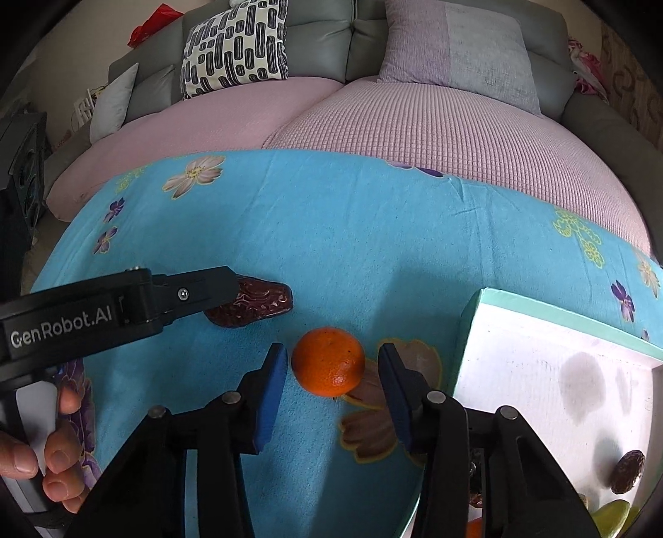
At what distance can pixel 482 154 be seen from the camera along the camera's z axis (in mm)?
242

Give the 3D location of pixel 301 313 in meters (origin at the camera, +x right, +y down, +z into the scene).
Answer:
(-0.017, 0.017, 0.151)

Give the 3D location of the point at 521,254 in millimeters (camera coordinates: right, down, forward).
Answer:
(149, -23, 156)

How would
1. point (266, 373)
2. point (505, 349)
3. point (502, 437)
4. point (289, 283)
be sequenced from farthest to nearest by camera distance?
point (289, 283) > point (505, 349) > point (266, 373) > point (502, 437)

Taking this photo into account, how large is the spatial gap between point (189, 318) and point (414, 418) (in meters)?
0.151

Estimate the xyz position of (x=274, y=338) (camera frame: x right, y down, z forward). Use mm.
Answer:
(-32, 31, 145)

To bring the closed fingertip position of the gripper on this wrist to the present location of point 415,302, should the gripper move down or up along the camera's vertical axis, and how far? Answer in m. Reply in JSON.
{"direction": "up", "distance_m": 0.026}

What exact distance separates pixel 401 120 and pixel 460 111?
0.127 m

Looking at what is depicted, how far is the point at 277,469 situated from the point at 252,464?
0.014 metres

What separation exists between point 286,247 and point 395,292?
0.268 feet

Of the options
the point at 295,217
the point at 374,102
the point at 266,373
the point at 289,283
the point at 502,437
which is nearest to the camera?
the point at 502,437

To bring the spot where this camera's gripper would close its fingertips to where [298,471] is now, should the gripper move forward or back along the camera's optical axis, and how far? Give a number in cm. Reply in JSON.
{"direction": "back", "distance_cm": 2.7}

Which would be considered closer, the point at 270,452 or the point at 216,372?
the point at 270,452

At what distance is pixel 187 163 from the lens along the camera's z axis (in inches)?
10.73

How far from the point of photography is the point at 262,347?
0.142 meters

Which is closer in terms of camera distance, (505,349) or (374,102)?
(505,349)

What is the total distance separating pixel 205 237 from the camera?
19.3 centimetres

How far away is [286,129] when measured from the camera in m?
0.348

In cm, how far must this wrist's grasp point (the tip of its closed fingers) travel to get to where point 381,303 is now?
4.4

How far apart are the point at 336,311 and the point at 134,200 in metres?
0.305

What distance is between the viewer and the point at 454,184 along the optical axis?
0.205 m

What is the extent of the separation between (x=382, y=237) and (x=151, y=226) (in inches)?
9.00

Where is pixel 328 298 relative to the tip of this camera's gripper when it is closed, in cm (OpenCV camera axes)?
(-0.2, -2.8, 2.6)

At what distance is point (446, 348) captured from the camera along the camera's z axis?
0.432 feet

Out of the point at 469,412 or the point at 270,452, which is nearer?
the point at 469,412

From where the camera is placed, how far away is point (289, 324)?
14.9cm

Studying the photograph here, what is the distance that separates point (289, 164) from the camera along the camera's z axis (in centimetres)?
23.4
